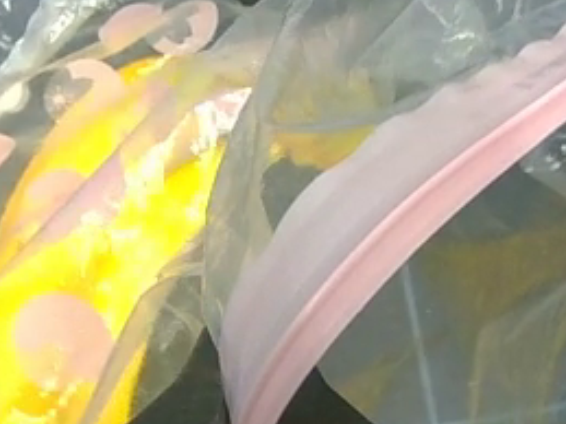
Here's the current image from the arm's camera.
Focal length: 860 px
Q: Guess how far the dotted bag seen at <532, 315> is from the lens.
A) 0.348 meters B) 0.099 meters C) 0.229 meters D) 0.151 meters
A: A)
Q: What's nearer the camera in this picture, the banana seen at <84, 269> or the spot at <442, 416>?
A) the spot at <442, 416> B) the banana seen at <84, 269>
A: B)
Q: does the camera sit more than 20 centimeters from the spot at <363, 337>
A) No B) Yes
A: B)
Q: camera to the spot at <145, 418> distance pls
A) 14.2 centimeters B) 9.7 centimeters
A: B)
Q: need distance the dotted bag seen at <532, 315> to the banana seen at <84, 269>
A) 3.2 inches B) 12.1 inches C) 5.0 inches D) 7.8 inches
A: D)
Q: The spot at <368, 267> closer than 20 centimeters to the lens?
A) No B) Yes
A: B)
